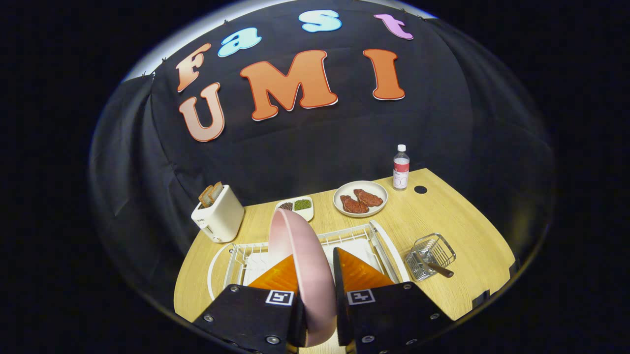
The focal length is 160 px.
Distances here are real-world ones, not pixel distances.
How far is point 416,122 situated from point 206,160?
1.00 m

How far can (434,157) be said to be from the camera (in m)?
0.66

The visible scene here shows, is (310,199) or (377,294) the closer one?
(377,294)

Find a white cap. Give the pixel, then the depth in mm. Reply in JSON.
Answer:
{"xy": [401, 147], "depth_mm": 482}

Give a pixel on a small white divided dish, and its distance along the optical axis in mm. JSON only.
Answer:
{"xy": [295, 207], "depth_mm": 592}

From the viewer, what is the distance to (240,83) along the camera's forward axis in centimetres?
46.0

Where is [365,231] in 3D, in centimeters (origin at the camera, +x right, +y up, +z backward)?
(13.0, -15.4, -42.3)

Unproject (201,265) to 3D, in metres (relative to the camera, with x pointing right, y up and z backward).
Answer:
(-0.399, -0.316, -0.361)

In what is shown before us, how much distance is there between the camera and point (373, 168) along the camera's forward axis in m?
0.69

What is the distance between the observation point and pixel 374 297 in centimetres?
6.0

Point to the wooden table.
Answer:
[457,221]

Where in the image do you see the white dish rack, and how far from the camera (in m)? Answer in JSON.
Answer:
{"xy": [374, 241], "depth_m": 0.363}

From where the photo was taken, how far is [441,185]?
54.0cm

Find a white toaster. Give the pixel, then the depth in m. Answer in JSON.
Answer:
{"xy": [219, 215], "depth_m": 0.431}

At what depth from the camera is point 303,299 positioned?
2.69 inches

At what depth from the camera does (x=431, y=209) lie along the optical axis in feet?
1.43

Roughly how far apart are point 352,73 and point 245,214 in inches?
30.95

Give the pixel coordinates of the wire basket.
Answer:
[430, 255]

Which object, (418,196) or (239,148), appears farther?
(239,148)

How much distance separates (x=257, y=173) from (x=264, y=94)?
1.296ft

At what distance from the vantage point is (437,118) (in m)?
0.54

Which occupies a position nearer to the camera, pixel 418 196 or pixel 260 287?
pixel 260 287

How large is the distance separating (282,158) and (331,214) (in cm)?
33.4
